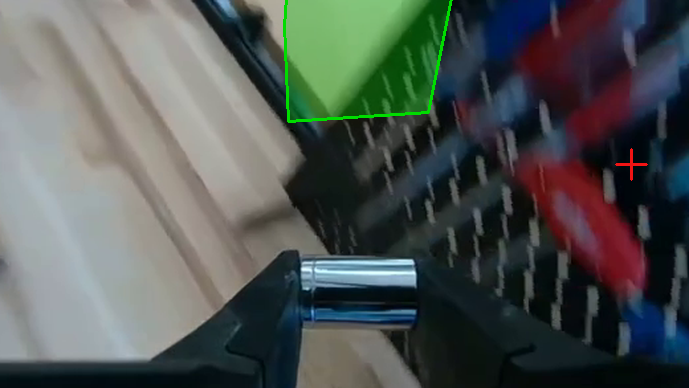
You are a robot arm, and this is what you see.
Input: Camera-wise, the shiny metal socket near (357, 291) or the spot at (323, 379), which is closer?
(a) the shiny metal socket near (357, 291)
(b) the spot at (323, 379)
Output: (a) the shiny metal socket near (357, 291)
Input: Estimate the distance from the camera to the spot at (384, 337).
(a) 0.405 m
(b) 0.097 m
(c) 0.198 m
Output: (a) 0.405 m
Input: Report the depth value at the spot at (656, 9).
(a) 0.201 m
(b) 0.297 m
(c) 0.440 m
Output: (a) 0.201 m
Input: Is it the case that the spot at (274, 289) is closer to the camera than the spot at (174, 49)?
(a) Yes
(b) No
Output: (a) Yes
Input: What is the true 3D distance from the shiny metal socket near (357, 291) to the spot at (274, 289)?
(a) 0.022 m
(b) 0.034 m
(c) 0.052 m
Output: (a) 0.022 m
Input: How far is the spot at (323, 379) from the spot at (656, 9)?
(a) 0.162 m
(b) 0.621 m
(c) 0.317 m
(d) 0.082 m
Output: (c) 0.317 m
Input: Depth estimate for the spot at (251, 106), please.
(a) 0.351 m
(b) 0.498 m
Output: (b) 0.498 m
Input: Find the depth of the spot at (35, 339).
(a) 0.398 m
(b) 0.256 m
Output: (b) 0.256 m
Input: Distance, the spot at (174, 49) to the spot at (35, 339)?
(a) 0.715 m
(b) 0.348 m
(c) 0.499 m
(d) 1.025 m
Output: (b) 0.348 m
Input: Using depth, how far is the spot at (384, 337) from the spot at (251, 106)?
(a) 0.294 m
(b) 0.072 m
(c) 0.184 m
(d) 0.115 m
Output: (a) 0.294 m
